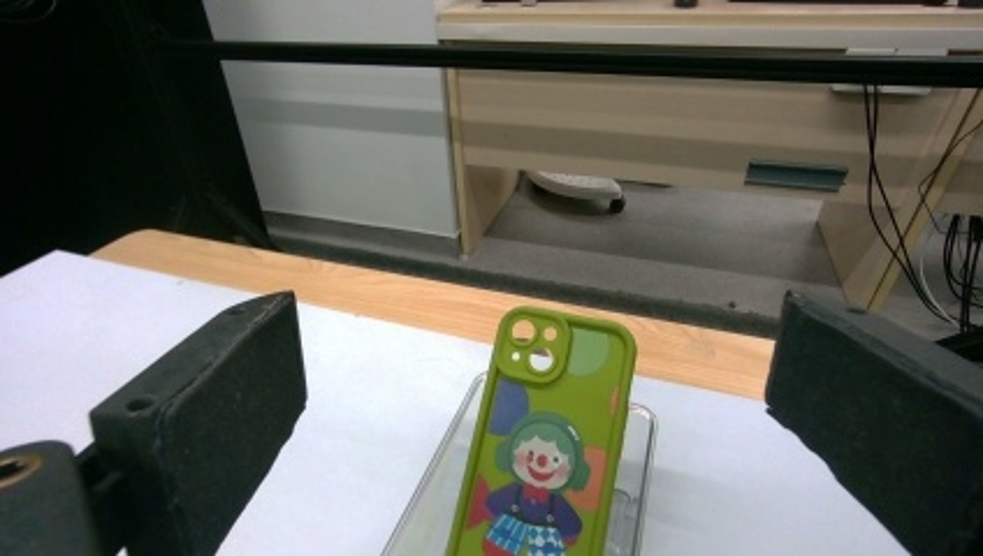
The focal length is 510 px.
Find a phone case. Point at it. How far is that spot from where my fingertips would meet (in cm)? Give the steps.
Where the fingertips would meet: pixel (529, 306), depth ≈ 11.2 cm
Phone case: pixel (534, 503), depth ≈ 25.3 cm
Ahead = object depth - fingertip depth = 25.3 - 11.2 = 14.1 cm
Right of the fingertips ≈ 1.3 cm
Down from the fingertips ≈ 10.8 cm
Total distance = √(ahead² + right² + down²) = √(14.1² + 1.3² + 10.8²) = 17.8 cm
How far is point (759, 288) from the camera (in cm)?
152.9
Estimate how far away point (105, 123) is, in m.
1.361
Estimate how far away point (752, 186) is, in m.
1.291
